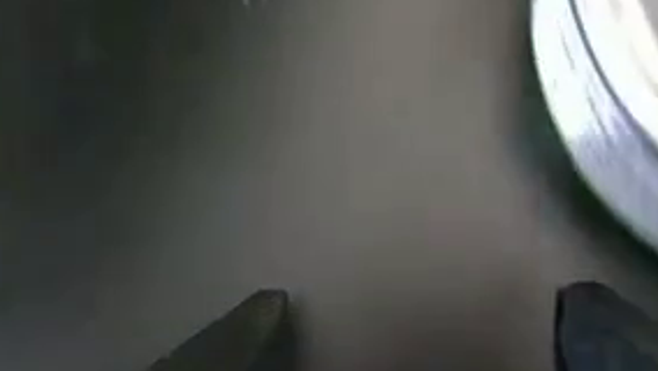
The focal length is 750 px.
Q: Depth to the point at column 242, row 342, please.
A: 8.5 centimeters.
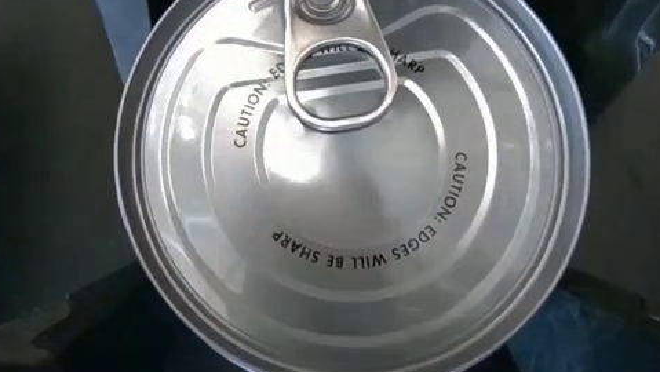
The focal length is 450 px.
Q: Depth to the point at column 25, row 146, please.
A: 12.2 centimeters.
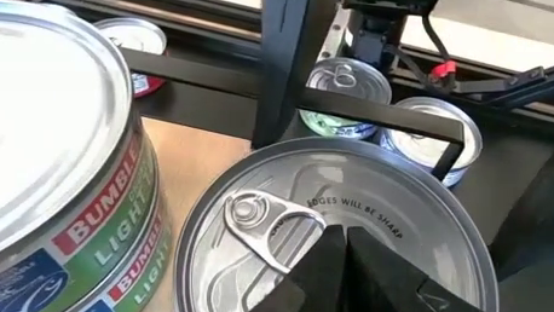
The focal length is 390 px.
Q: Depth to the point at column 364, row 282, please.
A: 7.8 centimeters.
